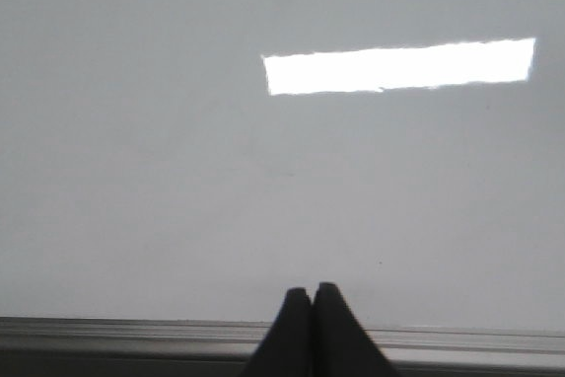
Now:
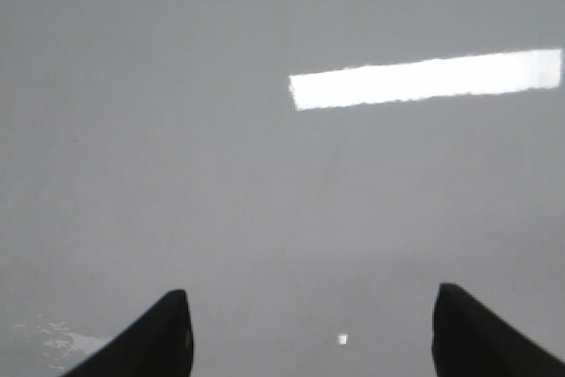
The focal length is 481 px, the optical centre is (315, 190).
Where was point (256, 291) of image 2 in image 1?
[194, 116]
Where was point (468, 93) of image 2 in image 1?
out of view
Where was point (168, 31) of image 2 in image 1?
out of view
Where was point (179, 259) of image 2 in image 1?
[104, 82]
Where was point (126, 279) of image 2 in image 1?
[39, 105]
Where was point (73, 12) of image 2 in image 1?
out of view
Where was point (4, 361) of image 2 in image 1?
out of view
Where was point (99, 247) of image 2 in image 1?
[9, 70]
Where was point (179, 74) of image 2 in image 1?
out of view
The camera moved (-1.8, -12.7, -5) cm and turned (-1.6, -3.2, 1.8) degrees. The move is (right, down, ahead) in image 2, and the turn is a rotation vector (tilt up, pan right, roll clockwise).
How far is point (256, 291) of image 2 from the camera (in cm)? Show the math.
Same point in image 1: (194, 116)
Lens distortion: small
Corrected for the turn = (194, 116) rotated by (1.6, 3.2, -1.8) degrees = (219, 107)
Shift in y = 107 - 291 = -184 px
Pixels from centre = 107 - 190 = -83 px
Depth = (focal length * move down - pixels from centre * move ahead) / shift = (481 * (-12.7) - (-83) * (-5)) / (-184) = (-6108.7 - 415) / (-184) = -6523.7 / (-184) = 35.5 cm
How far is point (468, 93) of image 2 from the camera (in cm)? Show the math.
Same point in image 1: out of view, so can't triangulate
Depth ≈ 35.8 cm
